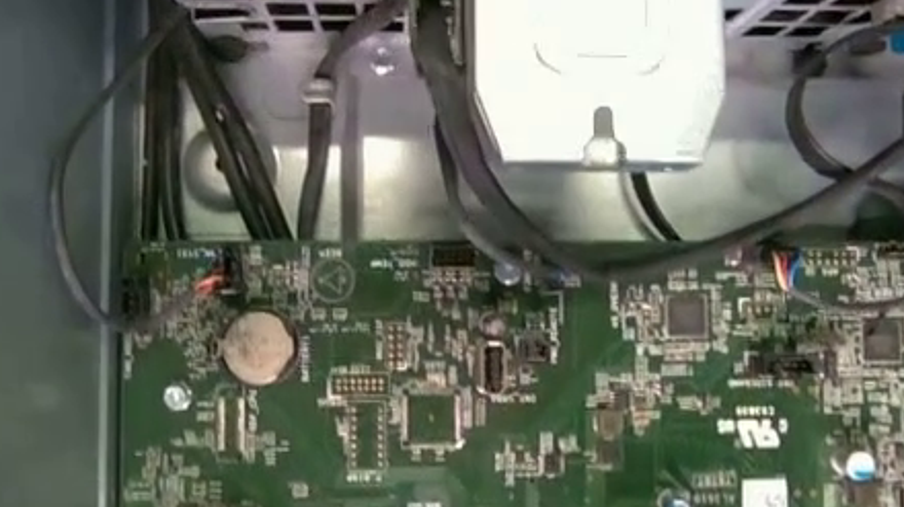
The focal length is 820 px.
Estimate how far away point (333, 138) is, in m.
0.251
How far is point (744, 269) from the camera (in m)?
0.238
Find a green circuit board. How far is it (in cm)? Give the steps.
Position in the image: (697, 415)
Edges: (121, 478), (900, 500)
Apparent size = √((900 − 121)² + (500 − 478)²) = 779 px
Actual size ≈ 22.4 cm
Depth = focal length × actual size ÷ apparent size = 820 × 22.4 ÷ 779 = 23.6 cm
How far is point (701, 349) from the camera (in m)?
0.236
